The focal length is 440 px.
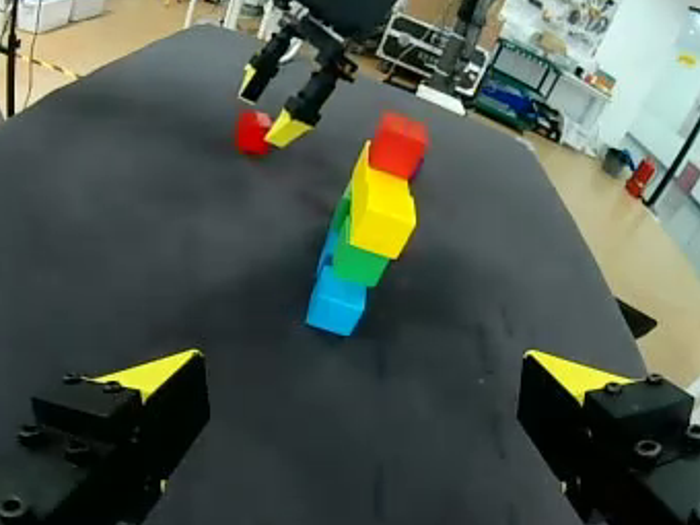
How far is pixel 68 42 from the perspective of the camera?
208.0cm

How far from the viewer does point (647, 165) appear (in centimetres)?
372.6

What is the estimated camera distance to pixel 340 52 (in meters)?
0.334

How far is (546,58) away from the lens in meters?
3.676

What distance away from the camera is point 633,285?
7.437 feet

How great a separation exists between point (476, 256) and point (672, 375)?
2.043 metres

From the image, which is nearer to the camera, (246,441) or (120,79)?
(246,441)

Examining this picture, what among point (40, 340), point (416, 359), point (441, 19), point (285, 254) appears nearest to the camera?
point (40, 340)

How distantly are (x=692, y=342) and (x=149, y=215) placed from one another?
285.7 centimetres

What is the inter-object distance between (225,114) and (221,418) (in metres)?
0.352

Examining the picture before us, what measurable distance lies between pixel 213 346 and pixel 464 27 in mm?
2623

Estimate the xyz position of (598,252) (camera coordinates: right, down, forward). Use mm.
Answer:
(1548, -25, 2422)

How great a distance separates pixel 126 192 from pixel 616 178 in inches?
194.44

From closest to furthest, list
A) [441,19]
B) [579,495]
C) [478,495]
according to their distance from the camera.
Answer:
[579,495] → [478,495] → [441,19]

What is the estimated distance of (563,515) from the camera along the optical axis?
0.221m

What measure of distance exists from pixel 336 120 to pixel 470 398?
39.9 centimetres

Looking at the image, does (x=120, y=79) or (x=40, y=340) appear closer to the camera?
(x=40, y=340)

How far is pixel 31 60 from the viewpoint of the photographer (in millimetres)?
1682

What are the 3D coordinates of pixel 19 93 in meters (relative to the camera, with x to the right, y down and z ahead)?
(-1.620, -0.735, 1.534)

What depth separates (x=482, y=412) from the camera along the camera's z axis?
0.272m

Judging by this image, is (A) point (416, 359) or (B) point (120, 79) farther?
(B) point (120, 79)

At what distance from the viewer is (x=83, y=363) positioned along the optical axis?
7.85 inches

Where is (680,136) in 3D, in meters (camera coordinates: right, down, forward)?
(3.430, -1.195, 3.426)
